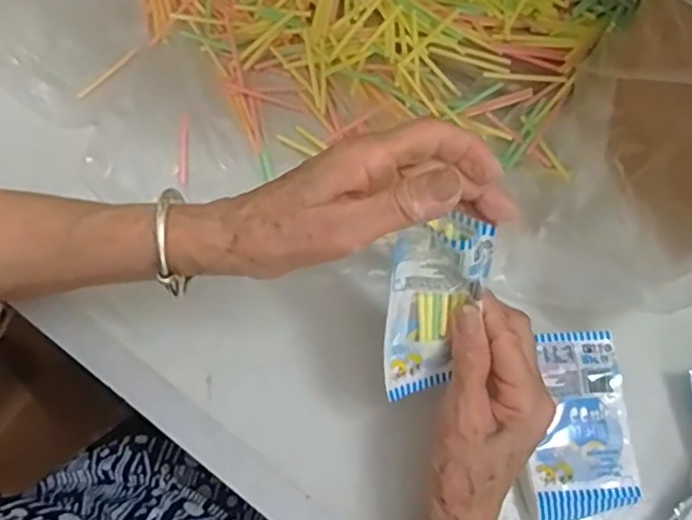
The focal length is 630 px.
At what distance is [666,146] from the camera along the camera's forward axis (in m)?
0.351

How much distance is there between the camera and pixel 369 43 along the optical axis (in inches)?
19.47

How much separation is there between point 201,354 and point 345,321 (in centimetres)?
9.7

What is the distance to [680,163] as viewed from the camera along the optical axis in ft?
1.108

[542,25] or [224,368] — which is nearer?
[224,368]

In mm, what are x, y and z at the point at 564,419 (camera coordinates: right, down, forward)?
(138, 101, 389)

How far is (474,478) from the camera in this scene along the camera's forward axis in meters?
0.311

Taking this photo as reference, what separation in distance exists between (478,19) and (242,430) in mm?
350

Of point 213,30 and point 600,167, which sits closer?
point 600,167

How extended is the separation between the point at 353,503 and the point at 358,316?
119mm

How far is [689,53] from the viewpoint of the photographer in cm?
33.6

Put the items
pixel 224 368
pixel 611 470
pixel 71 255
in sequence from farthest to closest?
pixel 224 368 > pixel 611 470 > pixel 71 255

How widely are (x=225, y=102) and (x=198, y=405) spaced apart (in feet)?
0.744

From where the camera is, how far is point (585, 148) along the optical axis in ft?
1.354

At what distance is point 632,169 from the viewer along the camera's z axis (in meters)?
0.370

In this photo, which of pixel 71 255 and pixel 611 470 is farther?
pixel 611 470

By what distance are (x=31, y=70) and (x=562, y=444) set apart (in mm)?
452

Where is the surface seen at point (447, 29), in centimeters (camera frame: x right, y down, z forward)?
(7.9, -17.8, 48.6)

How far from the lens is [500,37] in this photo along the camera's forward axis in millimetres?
485

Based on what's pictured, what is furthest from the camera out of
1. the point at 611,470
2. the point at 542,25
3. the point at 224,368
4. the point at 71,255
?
the point at 542,25

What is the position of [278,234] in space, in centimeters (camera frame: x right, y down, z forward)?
(-2.9, -1.1, 28.2)

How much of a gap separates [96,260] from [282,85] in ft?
0.778

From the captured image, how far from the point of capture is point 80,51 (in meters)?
0.490
